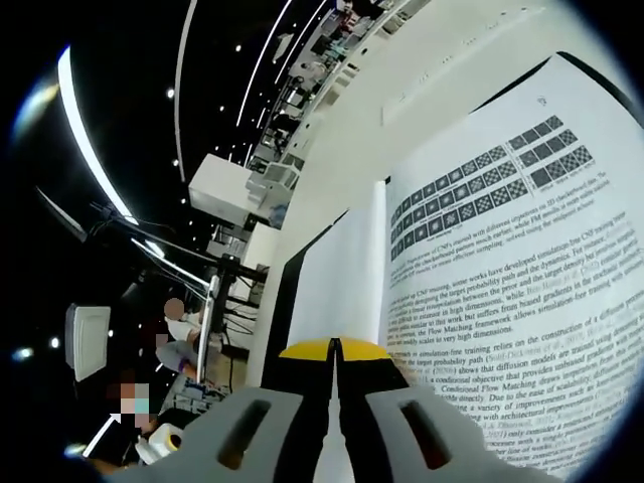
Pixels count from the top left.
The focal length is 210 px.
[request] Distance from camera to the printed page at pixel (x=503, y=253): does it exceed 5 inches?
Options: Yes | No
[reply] No
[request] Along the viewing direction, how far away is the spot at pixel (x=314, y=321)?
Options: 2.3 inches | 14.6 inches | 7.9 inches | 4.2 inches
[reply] 7.9 inches
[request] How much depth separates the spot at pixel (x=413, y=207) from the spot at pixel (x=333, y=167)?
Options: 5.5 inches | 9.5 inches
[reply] 9.5 inches
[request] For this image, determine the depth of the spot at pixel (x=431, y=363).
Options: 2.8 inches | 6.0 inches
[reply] 2.8 inches
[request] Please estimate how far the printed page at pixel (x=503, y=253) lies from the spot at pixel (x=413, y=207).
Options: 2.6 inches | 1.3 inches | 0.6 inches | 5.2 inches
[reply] 2.6 inches
